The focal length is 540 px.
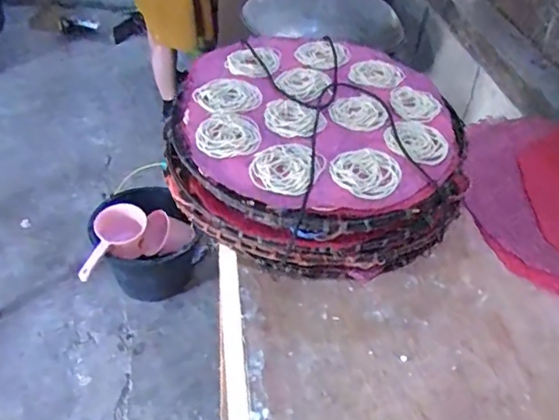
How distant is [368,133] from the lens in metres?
0.63

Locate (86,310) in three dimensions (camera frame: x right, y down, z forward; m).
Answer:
(-0.609, 0.316, 1.756)

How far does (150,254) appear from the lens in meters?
1.65

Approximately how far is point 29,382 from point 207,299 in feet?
1.82

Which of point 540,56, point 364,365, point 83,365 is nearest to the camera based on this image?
point 364,365

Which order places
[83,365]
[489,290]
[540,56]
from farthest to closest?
[83,365] → [540,56] → [489,290]

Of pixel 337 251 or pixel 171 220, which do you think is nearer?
pixel 337 251

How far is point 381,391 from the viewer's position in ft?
1.73

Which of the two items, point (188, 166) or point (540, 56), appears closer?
point (188, 166)

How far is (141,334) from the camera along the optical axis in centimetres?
172.1

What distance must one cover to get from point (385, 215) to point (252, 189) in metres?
0.14

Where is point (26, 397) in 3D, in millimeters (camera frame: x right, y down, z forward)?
(-707, 524, 1563)

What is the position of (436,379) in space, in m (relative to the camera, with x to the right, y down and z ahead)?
(0.158, 0.171, 0.540)

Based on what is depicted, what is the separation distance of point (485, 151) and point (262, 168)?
0.41 m

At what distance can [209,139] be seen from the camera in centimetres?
60.6

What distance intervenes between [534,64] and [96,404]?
148.5 centimetres

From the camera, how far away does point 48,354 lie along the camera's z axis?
5.467ft

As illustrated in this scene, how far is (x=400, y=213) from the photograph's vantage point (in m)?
0.56

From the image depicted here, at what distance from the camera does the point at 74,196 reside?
2291 millimetres

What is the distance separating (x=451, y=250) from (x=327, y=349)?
0.728ft

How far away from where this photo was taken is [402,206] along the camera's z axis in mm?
559

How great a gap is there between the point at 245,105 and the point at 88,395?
1212 mm

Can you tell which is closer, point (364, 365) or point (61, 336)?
point (364, 365)
